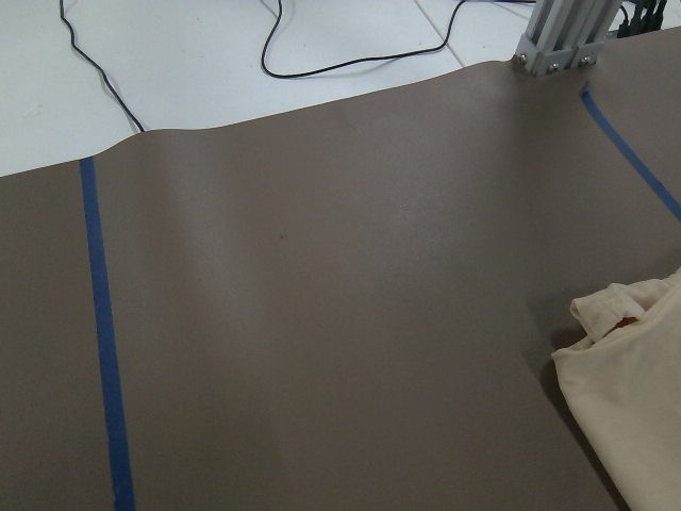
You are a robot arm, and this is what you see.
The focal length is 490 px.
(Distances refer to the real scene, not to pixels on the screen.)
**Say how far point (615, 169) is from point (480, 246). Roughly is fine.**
About 13 cm.

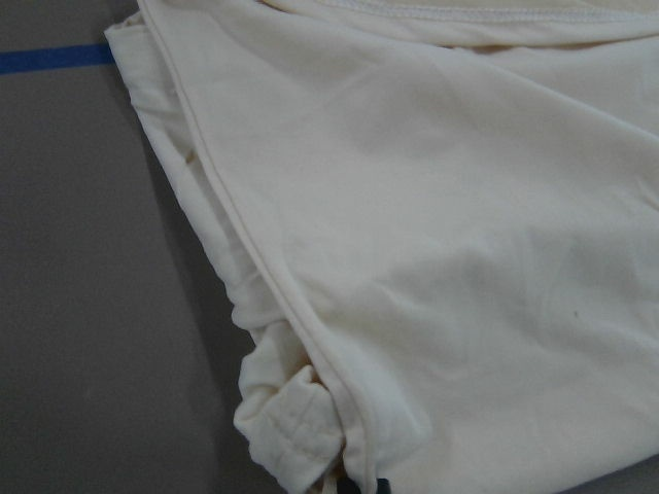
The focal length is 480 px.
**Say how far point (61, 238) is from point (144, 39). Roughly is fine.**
About 9 cm.

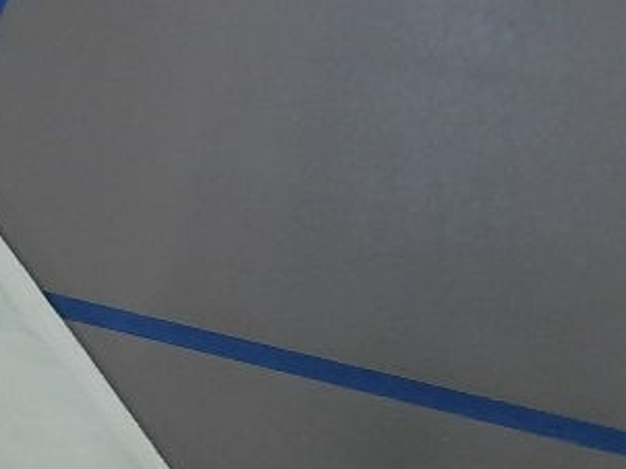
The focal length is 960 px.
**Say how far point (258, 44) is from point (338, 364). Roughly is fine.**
About 16 cm.

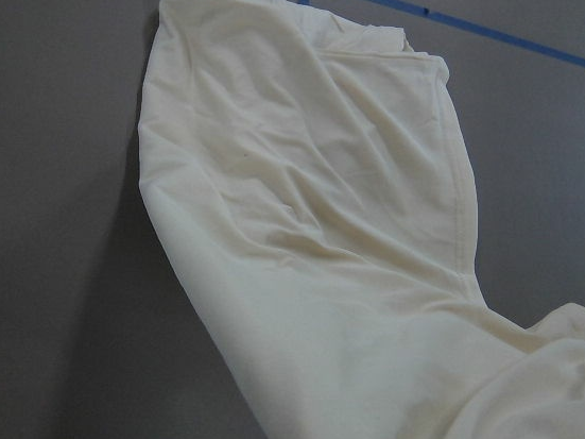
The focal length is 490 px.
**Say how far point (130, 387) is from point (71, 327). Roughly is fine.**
About 5 cm.

